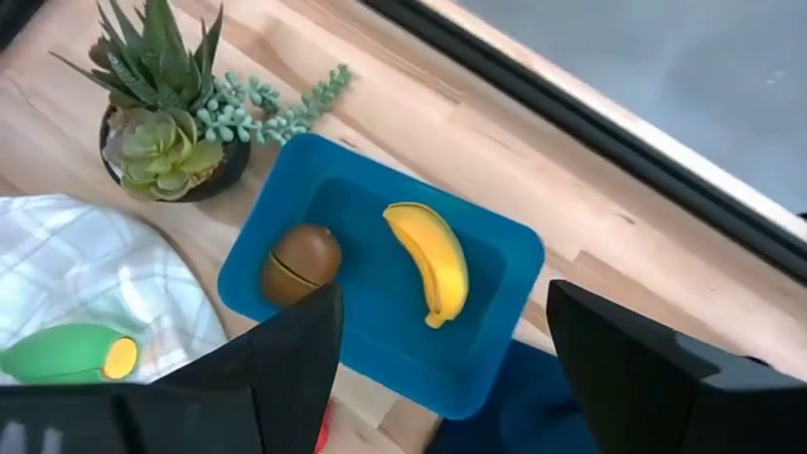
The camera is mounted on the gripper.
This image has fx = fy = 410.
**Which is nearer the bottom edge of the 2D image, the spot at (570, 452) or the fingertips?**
The spot at (570, 452).

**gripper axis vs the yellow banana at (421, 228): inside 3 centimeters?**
No.

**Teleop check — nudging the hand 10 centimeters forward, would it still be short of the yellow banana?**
Yes.

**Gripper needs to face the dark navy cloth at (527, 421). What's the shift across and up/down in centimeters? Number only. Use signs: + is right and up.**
[+6.7, -16.2]

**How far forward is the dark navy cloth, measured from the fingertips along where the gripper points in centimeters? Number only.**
11.5

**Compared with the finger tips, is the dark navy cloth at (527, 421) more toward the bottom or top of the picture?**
Bottom.

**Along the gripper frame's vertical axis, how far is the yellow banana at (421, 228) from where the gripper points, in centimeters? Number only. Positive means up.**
-5.0

